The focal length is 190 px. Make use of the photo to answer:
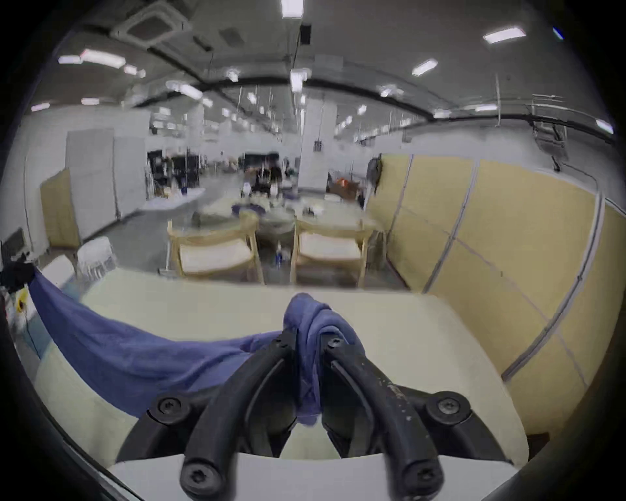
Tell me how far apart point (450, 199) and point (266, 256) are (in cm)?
183.7

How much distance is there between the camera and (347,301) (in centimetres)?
81.5

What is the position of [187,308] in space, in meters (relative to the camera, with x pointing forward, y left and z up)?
(0.619, 0.513, -0.235)

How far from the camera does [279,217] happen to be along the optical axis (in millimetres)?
1777

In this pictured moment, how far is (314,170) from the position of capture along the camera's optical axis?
19.689 ft

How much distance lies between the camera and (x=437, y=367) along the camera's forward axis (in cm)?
49.9

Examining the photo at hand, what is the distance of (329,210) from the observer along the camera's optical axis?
7.258 feet

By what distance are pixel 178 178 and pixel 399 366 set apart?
22.561 ft

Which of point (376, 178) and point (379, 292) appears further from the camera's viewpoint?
point (376, 178)

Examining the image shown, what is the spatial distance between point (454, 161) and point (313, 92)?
590.8cm

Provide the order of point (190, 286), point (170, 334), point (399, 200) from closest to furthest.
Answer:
point (170, 334) < point (190, 286) < point (399, 200)

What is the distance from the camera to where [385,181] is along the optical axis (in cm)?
243.3

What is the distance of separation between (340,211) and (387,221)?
0.649 m

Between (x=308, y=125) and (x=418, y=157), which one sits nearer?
(x=418, y=157)

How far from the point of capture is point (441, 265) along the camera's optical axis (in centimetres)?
127.2

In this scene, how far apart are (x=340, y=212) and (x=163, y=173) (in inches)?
225.17

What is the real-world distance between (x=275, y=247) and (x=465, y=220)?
1718mm

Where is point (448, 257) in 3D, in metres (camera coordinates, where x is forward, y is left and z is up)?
(1.202, -1.063, -0.049)

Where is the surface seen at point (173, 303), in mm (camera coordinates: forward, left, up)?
(622, 591, -223)

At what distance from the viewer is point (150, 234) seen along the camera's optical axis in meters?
2.192

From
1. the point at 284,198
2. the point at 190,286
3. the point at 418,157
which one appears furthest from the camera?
the point at 284,198

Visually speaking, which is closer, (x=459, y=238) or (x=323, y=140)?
(x=459, y=238)

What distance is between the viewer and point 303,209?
1871 millimetres
